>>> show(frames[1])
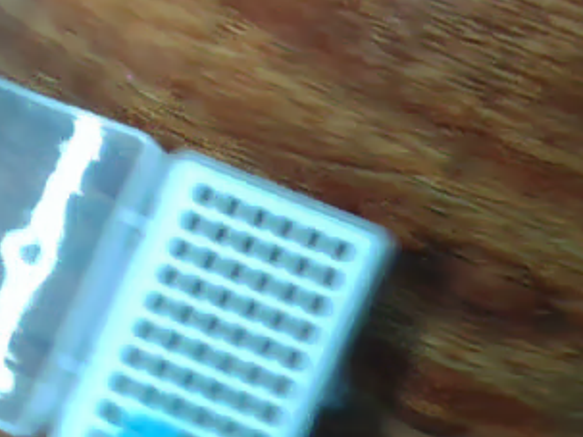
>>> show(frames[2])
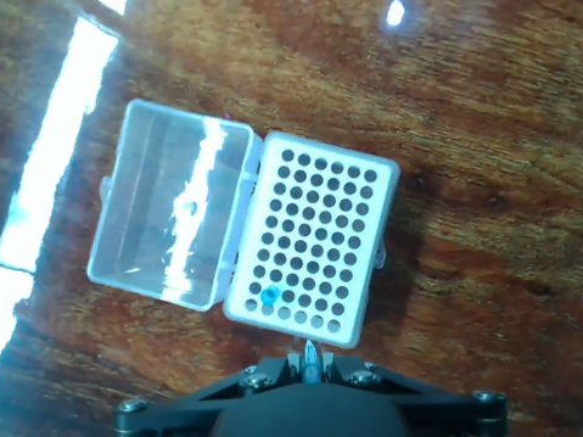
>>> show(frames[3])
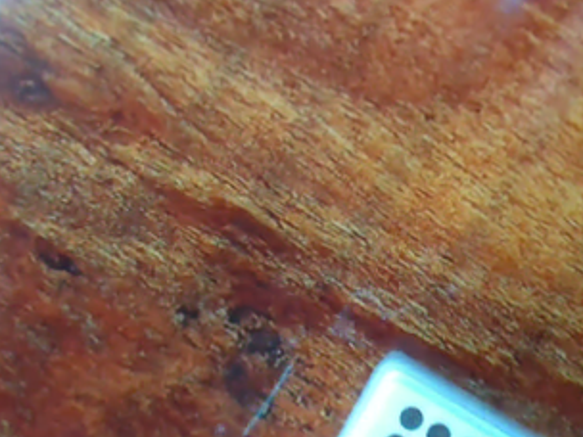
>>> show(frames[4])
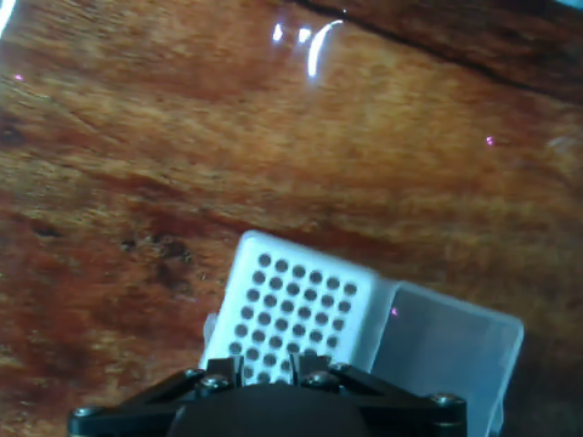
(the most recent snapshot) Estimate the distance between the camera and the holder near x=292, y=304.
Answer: As far as I can tell, the holder near x=292, y=304 is 12.3 in from the camera.
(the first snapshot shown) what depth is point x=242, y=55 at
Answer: The camera sees point x=242, y=55 at a depth of 14.7 in.
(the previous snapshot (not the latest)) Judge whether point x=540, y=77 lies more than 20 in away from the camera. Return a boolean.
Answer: False
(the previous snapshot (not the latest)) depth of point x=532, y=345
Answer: Point x=532, y=345 has a depth from the camera of 13.0 in.
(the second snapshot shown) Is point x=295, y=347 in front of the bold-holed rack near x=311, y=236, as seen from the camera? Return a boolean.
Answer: False
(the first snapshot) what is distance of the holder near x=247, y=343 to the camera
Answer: The range from the camera to the holder near x=247, y=343 is 12.9 in.
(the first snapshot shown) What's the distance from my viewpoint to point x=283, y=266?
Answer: Point x=283, y=266 lies at roughly 13.0 in from the camera.
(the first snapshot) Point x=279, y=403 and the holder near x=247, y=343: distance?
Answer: Measured point to point, point x=279, y=403 and the holder near x=247, y=343 are 1.0 in apart.
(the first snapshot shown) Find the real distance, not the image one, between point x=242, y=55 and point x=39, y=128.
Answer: The distance separating point x=242, y=55 and point x=39, y=128 is roughly 3.7 in.
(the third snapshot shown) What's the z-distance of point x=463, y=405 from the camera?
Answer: The depth at point x=463, y=405 is 11.2 in.
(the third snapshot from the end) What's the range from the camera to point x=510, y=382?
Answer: The distance between the lens and point x=510, y=382 is 15.2 in.
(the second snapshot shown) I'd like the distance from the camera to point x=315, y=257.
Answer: Point x=315, y=257 lies at roughly 13.2 in from the camera.
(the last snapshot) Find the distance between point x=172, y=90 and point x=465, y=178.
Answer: Straight-line distance, point x=172, y=90 to point x=465, y=178: 8.2 in.
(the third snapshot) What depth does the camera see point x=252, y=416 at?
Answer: Along the camera's viewing axis, point x=252, y=416 is 13.5 in out.
